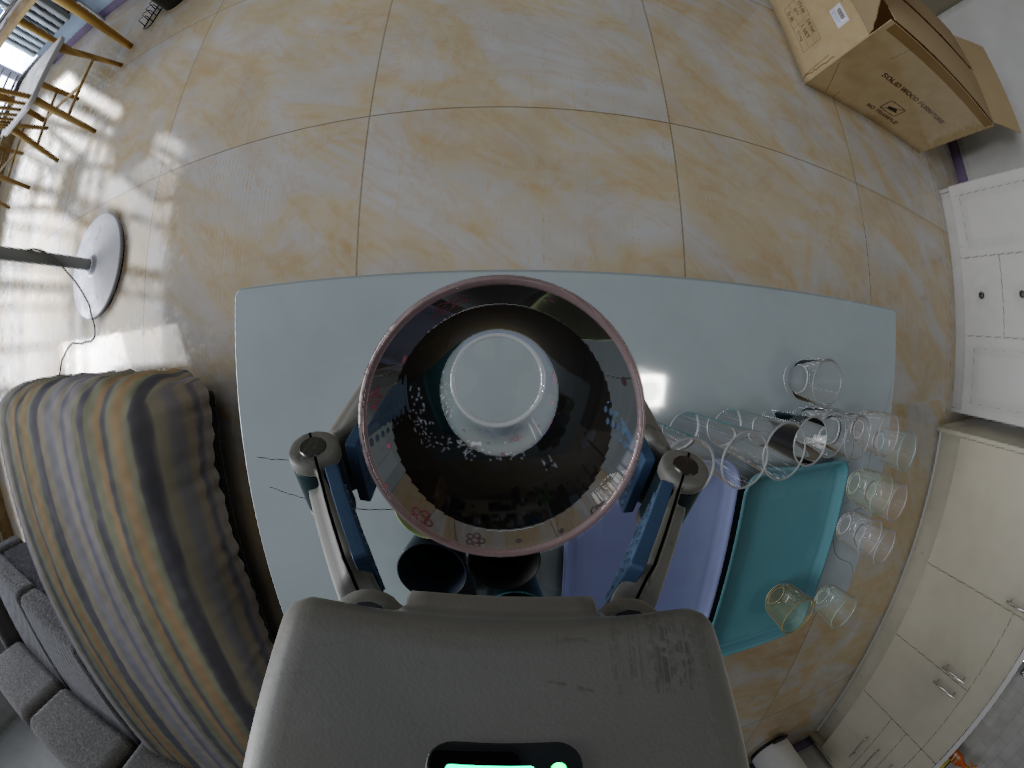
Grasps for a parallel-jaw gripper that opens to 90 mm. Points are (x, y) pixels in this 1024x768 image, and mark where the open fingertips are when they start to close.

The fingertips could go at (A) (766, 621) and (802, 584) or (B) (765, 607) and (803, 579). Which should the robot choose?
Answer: A

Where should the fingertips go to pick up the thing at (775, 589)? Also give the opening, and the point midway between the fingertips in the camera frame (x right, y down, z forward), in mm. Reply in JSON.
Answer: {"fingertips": [[766, 619], [800, 583]], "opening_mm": 79, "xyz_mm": [430, 345, 437]}

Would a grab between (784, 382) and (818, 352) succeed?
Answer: Yes

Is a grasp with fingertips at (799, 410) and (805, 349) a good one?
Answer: Yes

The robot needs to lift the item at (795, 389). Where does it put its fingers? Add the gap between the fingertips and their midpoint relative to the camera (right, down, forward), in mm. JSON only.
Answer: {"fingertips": [[800, 409], [803, 351]], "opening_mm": 77, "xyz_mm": [377, -4, 404]}

